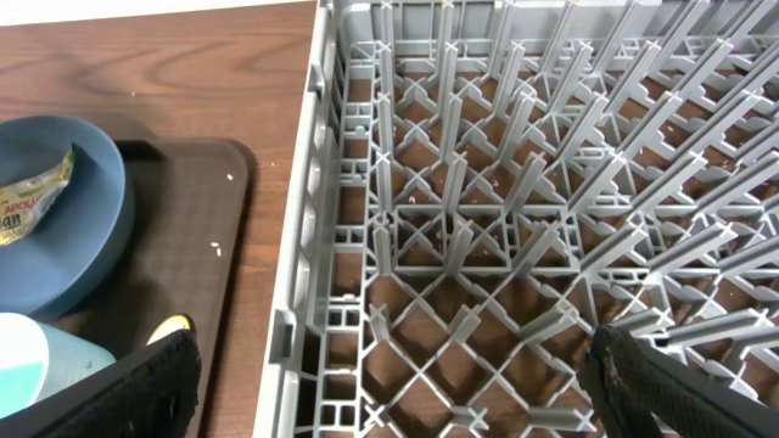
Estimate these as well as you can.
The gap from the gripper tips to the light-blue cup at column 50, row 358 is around 24.3 cm.
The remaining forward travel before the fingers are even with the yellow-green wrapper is 25.2 cm.
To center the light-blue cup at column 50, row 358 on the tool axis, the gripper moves 19.7 cm left and 9.9 cm down.
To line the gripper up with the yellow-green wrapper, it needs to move 32.2 cm left.
